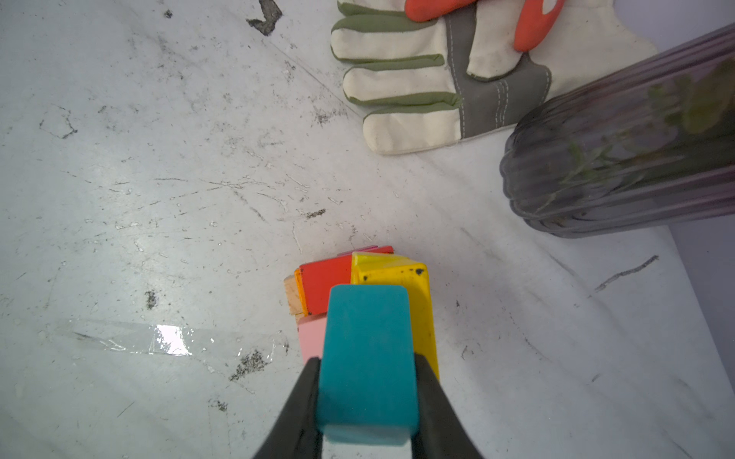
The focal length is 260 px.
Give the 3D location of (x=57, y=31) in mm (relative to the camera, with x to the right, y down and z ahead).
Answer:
(-224, -130, 189)

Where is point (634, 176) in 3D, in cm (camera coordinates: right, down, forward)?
(14.7, -2.3, 14.0)

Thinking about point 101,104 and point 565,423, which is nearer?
point 101,104

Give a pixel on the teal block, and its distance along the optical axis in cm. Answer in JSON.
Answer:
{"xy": [368, 318], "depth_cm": 9.1}

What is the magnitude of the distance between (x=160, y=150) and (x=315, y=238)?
0.131 meters

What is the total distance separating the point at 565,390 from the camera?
0.221 metres

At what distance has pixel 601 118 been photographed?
0.146m

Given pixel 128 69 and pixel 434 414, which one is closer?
pixel 434 414

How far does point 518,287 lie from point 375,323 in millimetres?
184

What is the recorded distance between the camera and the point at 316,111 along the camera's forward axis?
20.8cm

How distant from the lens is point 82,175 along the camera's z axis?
186 millimetres

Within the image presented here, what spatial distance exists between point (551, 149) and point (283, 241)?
0.200 metres

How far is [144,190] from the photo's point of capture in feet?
0.626

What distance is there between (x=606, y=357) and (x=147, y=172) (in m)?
0.402

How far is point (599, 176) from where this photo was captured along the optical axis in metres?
0.155

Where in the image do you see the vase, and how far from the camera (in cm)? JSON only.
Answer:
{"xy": [616, 167], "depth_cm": 14.6}

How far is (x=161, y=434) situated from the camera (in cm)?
18.5

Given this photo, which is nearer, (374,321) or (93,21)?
(374,321)

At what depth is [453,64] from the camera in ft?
0.694
